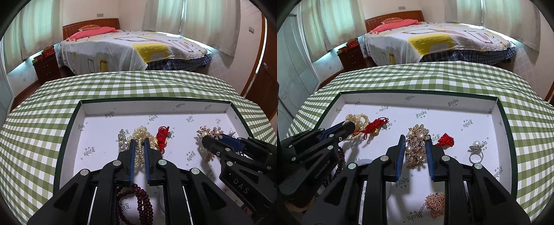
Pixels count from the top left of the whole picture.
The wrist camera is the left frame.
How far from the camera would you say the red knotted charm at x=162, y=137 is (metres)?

0.146

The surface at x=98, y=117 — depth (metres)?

0.181

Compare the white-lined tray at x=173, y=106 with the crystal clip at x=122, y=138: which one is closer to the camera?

crystal clip

